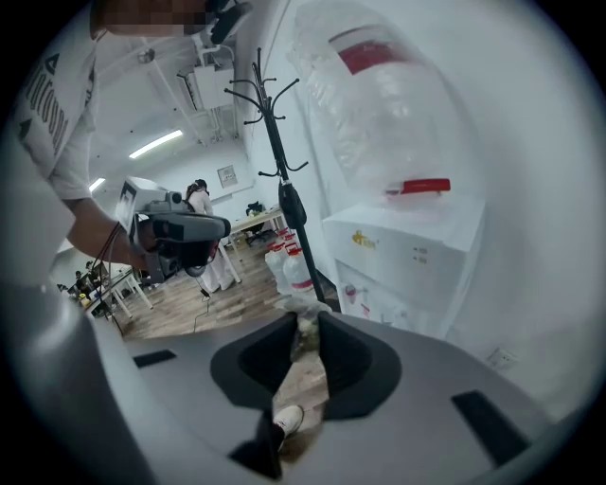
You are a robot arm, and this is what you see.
Q1. At what distance from the camera does the spot at pixel (x=429, y=281) appear? No need to be exact. Reply in plain English.
A1. It's 143mm away.

Q2. Based on this photo, what's the distance between the spot at pixel (x=381, y=214) and the black coat stand at (x=284, y=190)? No need to be exact. Reply in plain English.
A2. I'd say 621mm.

Q3. The black coat stand at (x=284, y=190) — depth? No need to be exact. Reply in plain English.
A3. 754mm, roughly.

Q4. Tell me which of the spot at pixel (x=397, y=265) and the spot at pixel (x=276, y=270) is more distant from the lens. Reply in plain English.
A4. It's the spot at pixel (x=276, y=270).

Q5. Find the depth of the spot at pixel (x=392, y=281). No need to be exact. Reply in plain English.
A5. The camera is 203mm from the spot at pixel (x=392, y=281).

Q6. Give me the range from the camera to the spot at pixel (x=381, y=214). No need to be exact. Reply in plain English.
A6. Roughly 233mm.

